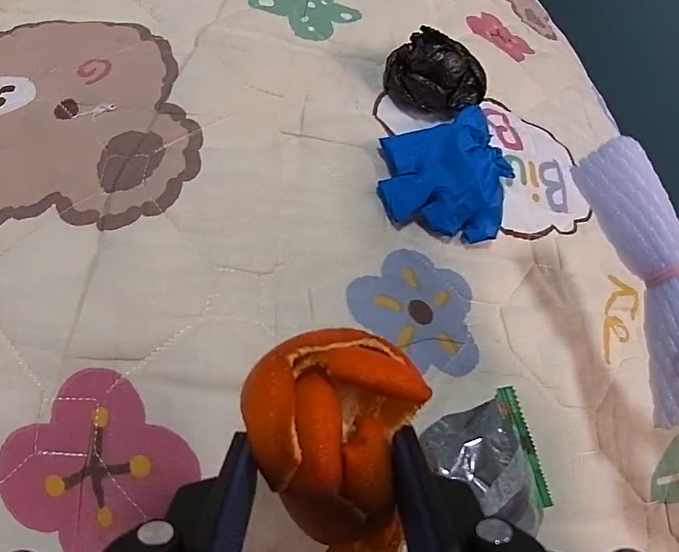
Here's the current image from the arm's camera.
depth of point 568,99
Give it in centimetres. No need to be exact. approximately 43 cm
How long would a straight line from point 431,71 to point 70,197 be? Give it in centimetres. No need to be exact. approximately 24 cm
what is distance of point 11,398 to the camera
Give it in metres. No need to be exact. approximately 0.16 m
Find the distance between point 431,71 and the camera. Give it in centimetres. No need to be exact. approximately 30 cm
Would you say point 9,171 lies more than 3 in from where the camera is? yep
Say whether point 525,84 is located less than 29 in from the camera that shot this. yep
